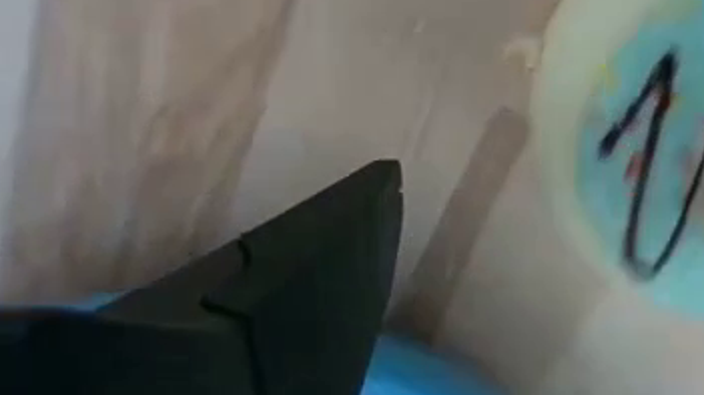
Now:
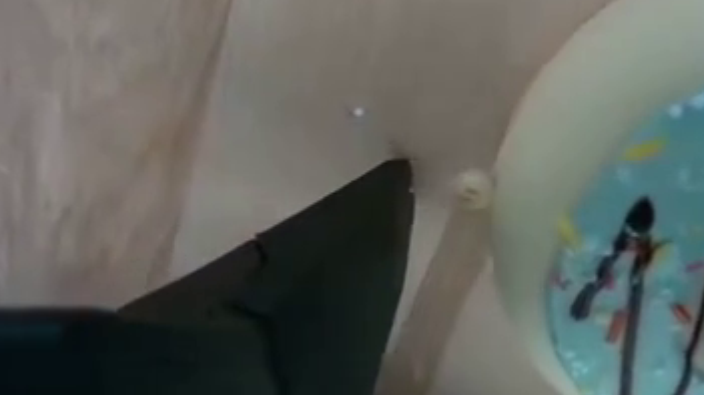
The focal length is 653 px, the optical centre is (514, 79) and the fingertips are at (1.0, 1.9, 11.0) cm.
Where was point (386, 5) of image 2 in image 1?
out of view
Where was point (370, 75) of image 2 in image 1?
out of view
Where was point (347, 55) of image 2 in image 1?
out of view
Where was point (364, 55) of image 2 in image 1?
out of view
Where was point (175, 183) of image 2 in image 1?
[258, 85]
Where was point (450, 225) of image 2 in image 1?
[489, 126]
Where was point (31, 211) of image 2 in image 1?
[130, 109]
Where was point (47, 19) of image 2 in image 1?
out of view
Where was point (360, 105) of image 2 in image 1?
[421, 16]
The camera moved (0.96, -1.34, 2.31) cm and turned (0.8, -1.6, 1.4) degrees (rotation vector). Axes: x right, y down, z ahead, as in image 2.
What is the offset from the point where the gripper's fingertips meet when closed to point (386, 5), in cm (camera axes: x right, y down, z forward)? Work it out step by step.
In image 1: out of view, so can't triangulate
Depth by eye ≈ 9.6 cm
Right of the camera = (x - centre x) * depth / focal length = (386 - 514) * 9.6 / 653 = -1.9 cm
Down from the camera = (y - centre y) * depth / focal length = (5 - 79) * 9.6 / 653 = -1.1 cm
From the fingertips = (right, down, depth) - fingertips = (-1.9, -1.1, 9.6) - (1.0, 1.9, 11.0) = (-2.9, -3.0, -1.4) cm
Between the fingers? no
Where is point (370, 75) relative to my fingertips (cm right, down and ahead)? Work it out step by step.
In image 1: out of view, so can't triangulate
Depth by eye ≈ 10.1 cm
Right of the camera = (x - centre x) * depth / focal length = (370 - 514) * 10.1 / 653 = -2.2 cm
Down from the camera = (y - centre y) * depth / focal length = (75 - 79) * 10.1 / 653 = -0.1 cm
From the fingertips = (right, down, depth) - fingertips = (-2.2, -0.1, 10.1) - (1.0, 1.9, 11.0) = (-3.2, -2.0, -0.9) cm
Between the fingers? no
